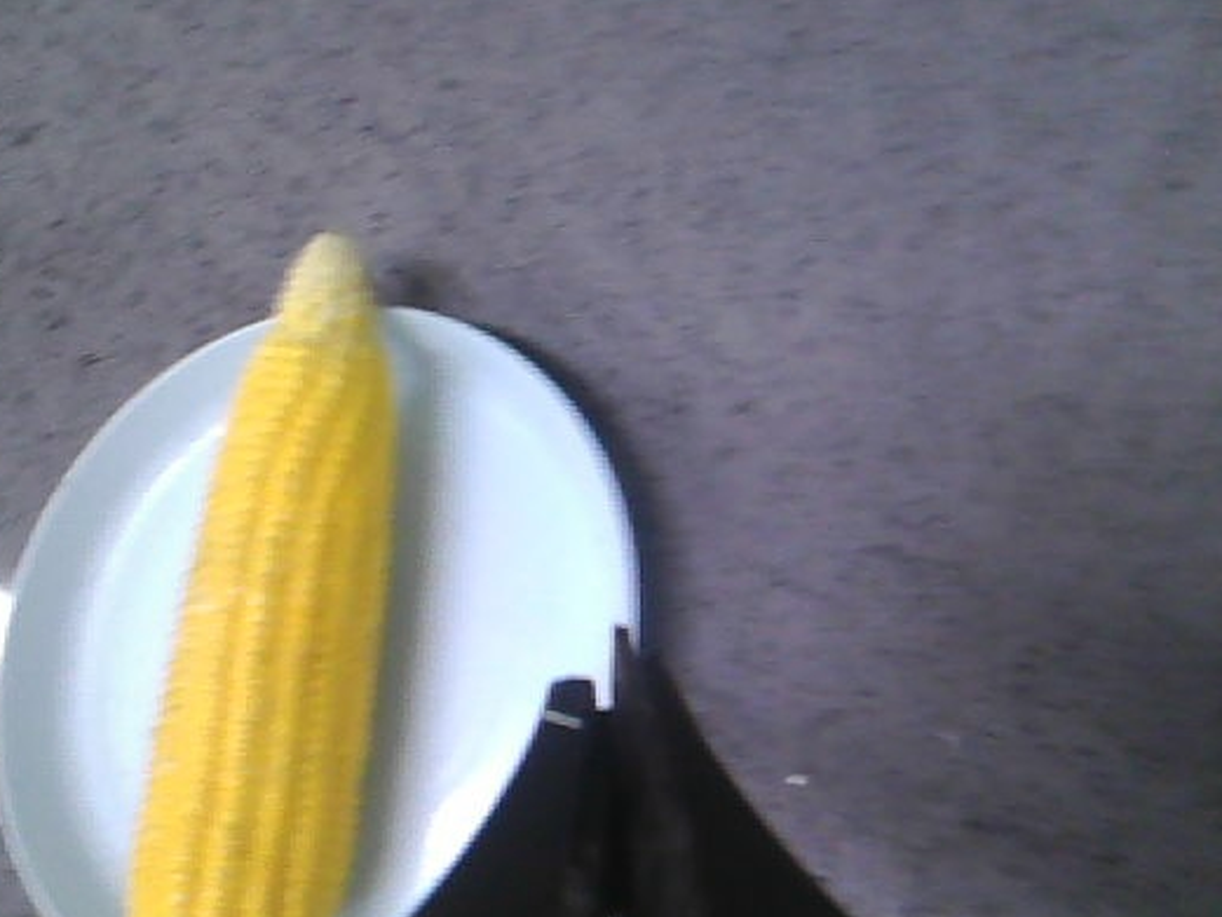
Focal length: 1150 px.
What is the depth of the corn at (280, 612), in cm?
28.0
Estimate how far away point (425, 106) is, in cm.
36.1
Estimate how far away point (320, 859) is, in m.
0.274
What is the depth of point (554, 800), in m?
0.088
